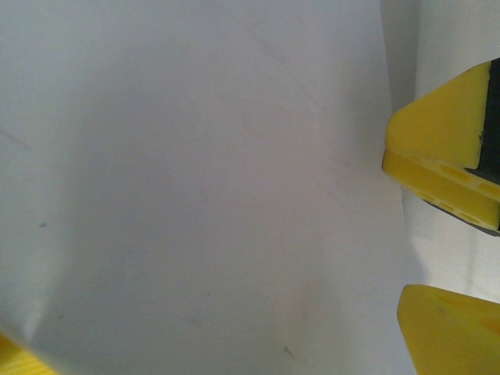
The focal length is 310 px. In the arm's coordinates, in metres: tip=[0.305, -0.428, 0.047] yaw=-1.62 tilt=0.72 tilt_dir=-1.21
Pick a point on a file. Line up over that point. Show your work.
File: at (203, 187)
Going straight down, the gripper lands at: (212, 272)
Error right in the image ~ -0.003 m
Error up in the image ~ 0.032 m
Image right, in the arm's axes = (cos(yaw), sin(yaw)) = (cos(-1.62), sin(-1.62)) = (-0.049, -0.999)
Image up, in the arm's axes = (-sin(yaw), cos(yaw)) = (0.999, -0.049)
Move = error right * image right + error up * image up = -0.003 * (-0.049, -0.999) + 0.032 * (0.999, -0.049) = (0.032, 0.001) m
Target = tip + move = (0.305, -0.428) + (0.032, 0.001) = (0.337, -0.427) m
Distance to move = sqrt(0.032**2 + 0.001**2) = 0.032 m
Lined up before the move (within 0.02 m)? 0.032 >= 0.02, so no
